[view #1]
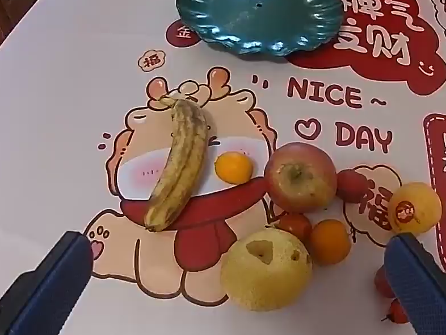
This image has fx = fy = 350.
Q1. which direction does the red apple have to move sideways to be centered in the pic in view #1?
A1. left

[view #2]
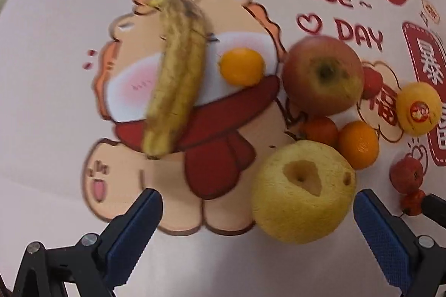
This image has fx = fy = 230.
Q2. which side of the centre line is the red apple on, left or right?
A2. right

